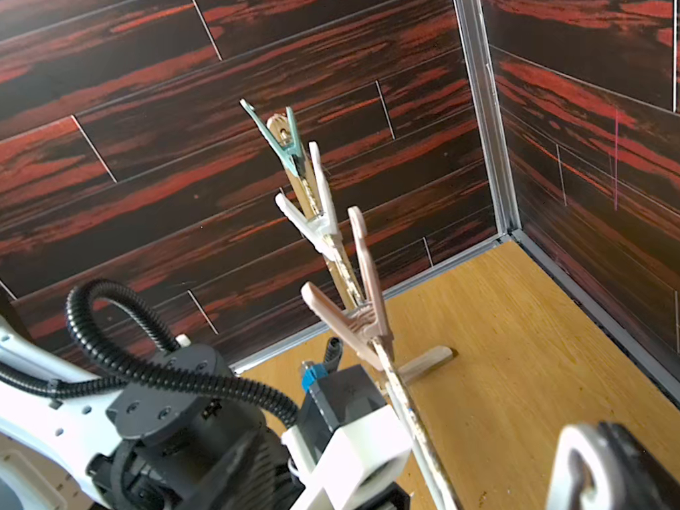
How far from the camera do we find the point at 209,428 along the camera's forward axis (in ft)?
0.872

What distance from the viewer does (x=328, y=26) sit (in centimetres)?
74.0

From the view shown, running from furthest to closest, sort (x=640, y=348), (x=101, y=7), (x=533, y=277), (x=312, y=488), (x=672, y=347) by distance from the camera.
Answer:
(x=533, y=277), (x=101, y=7), (x=640, y=348), (x=672, y=347), (x=312, y=488)

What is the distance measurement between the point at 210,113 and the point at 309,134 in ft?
0.542

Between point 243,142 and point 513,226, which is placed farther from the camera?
point 513,226

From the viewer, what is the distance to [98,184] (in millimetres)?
814

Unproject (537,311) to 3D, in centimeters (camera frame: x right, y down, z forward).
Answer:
(35.0, 9.3, 75.7)

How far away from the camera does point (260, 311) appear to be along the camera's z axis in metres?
0.999

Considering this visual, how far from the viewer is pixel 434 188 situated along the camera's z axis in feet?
3.041

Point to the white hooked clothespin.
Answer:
(573, 494)

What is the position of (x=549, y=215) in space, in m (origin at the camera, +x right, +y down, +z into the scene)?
(0.389, -0.066, 0.777)

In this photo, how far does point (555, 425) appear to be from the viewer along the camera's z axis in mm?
602

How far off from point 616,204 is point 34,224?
2.957 ft

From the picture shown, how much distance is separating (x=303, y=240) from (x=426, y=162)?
0.290 metres

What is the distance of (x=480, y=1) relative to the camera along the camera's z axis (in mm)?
707

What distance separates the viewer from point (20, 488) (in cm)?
57.1

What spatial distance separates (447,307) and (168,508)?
2.029 feet

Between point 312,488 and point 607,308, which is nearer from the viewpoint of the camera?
point 312,488
